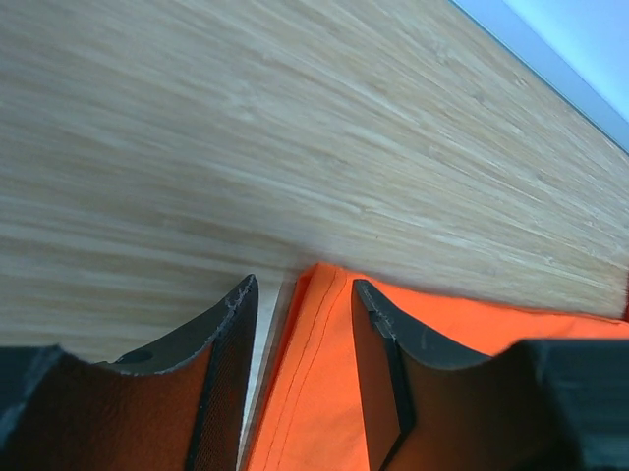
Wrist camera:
Prompt: What is the depth separation between the spot at pixel column 200, row 116 and the spot at pixel column 354, row 405, the farther of the two, in centimeters? Digits only.
Response: 5.6

Prompt: Which lies at a shorter distance from the camera: the spot at pixel column 446, row 141 or the spot at pixel column 111, row 82?
Response: spot at pixel column 111, row 82

Prompt: What's the distance to the spot at pixel column 64, row 228 from the camera position, in centimeters? Digits only.
Response: 11.8

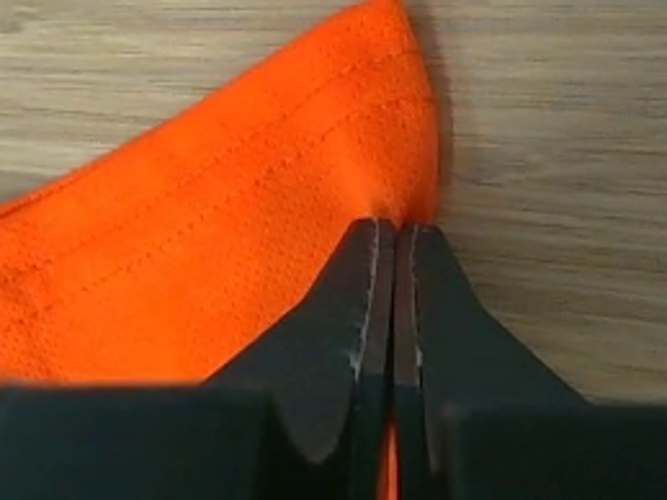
Prompt: What's the distance to the spot at pixel column 542, row 277 from the camera position, in centimeters? Digits only.
Response: 14.5

